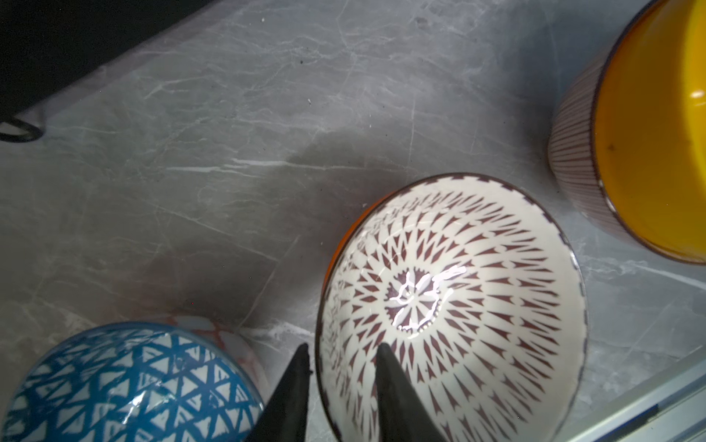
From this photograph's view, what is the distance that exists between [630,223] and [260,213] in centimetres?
18.3

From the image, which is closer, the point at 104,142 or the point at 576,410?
the point at 104,142

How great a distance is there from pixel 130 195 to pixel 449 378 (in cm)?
21.2

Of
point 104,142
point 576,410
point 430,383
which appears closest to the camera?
point 430,383

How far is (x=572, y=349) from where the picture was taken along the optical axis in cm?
10.5

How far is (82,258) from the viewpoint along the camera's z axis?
0.511 feet

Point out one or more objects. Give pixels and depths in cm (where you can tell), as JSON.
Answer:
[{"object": "tabletop", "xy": [229, 154], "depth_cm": 15.5}, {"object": "patterned bowl", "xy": [450, 305], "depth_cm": 14.1}, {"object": "orange bowl", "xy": [337, 249]}]

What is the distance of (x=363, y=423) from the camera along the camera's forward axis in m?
0.102

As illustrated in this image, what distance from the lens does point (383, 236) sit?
4.79 inches

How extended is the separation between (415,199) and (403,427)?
0.070m

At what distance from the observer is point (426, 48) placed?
6.15 inches

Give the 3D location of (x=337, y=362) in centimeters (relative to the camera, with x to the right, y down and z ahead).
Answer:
(-0.4, 5.6, 10.2)

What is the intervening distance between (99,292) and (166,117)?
113 mm

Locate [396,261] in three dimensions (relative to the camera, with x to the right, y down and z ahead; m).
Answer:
(0.028, 0.023, 0.133)

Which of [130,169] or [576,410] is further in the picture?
[576,410]

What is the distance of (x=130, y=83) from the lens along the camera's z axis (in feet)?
0.490

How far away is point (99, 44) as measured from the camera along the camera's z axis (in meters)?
0.147

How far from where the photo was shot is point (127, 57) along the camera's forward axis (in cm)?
14.8
